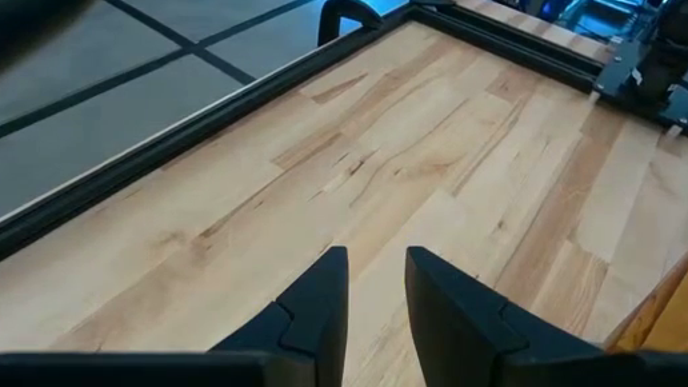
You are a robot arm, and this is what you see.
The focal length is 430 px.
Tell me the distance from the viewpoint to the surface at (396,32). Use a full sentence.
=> From where the picture was taken, the surface at (396,32) is about 27.8 inches away.
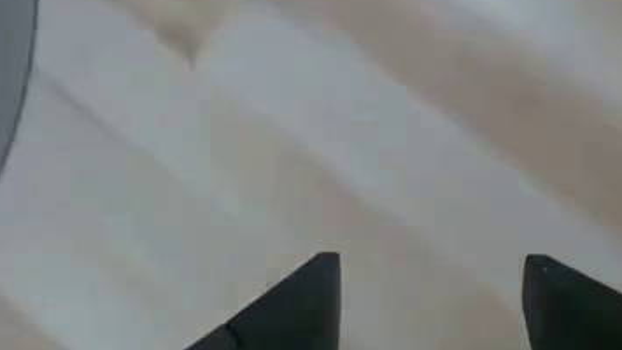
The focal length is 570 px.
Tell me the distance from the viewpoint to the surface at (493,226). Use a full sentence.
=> From where the picture was taken, the surface at (493,226) is about 8.2 inches away.
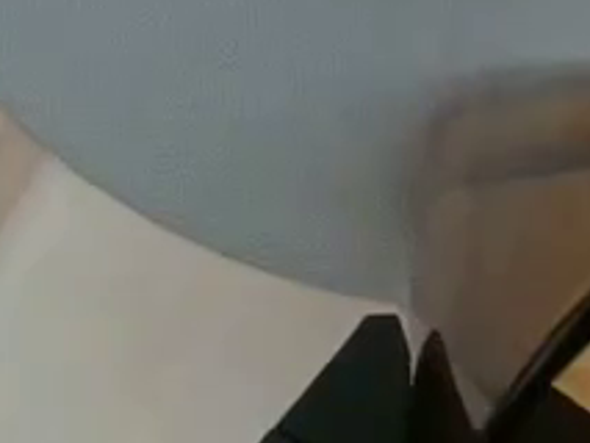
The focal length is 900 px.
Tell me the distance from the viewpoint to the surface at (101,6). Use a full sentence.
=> From where the picture was taken, the surface at (101,6) is about 8.8 inches away.
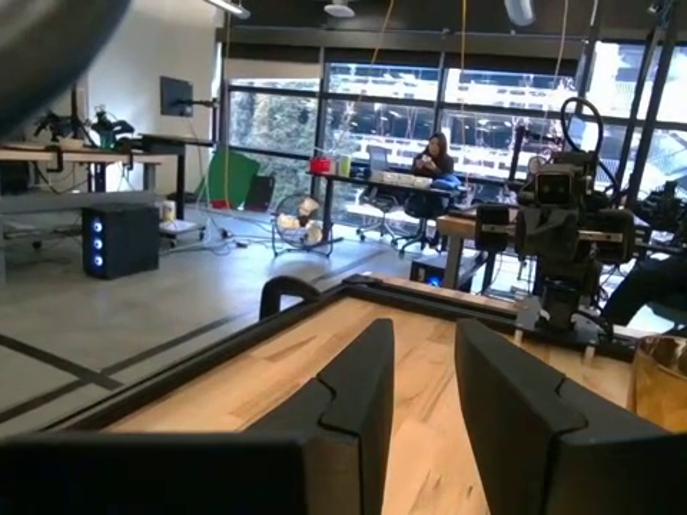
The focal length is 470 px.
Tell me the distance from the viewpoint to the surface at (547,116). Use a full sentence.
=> From where the picture was taken, the surface at (547,116) is about 167.2 inches away.
